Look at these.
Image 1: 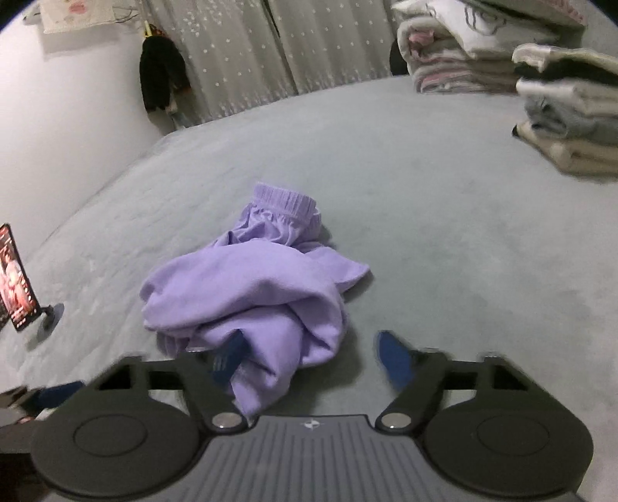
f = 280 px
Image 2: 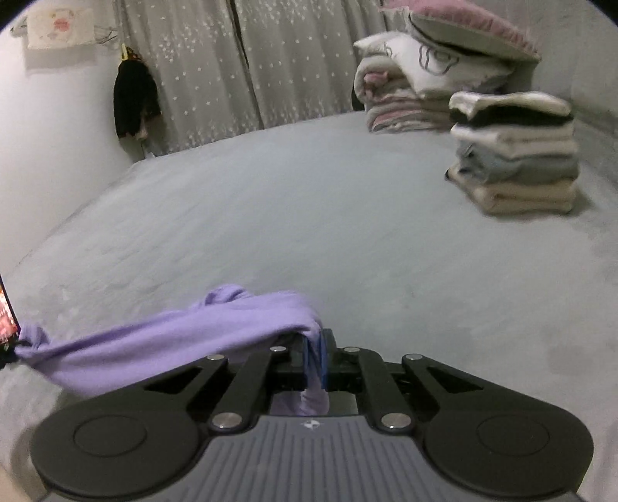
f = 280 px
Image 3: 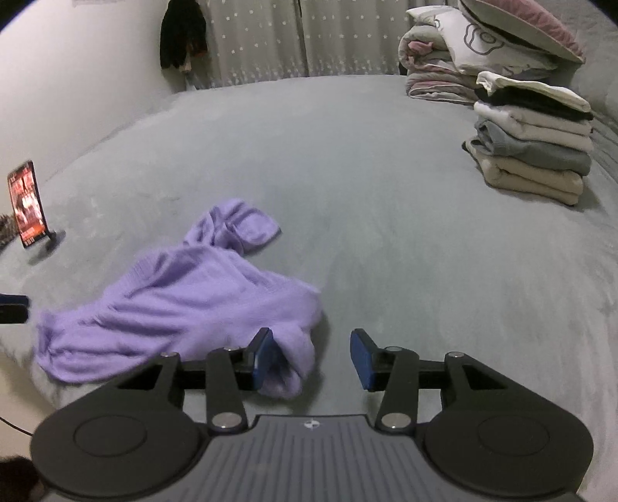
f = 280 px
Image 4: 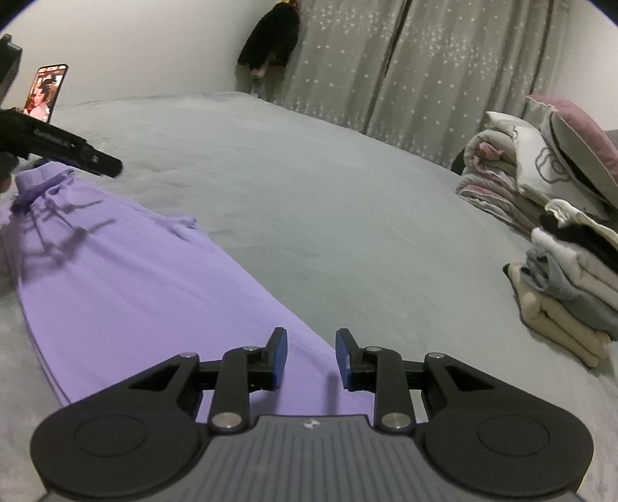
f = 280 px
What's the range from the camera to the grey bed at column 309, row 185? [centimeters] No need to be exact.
Around 49 centimeters.
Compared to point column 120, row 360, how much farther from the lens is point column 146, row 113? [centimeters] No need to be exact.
Around 62 centimeters.
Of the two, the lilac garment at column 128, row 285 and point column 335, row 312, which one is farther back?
Point column 335, row 312.
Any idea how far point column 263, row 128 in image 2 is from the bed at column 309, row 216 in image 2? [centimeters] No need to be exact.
Around 232 centimeters.
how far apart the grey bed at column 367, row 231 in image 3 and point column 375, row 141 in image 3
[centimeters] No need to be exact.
Around 29 centimeters.
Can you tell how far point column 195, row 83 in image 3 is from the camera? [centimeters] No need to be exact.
Around 240 centimeters.
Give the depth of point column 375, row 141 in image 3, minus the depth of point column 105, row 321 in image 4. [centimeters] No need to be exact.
36 centimeters.
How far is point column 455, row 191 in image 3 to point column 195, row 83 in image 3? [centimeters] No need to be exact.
Around 308 centimeters.
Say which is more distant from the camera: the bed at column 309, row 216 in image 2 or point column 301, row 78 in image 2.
Point column 301, row 78 in image 2.
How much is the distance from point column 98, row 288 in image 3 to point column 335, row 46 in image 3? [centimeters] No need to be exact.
Around 260 centimeters.
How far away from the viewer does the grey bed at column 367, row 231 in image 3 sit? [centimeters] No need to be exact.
Around 32 centimeters.
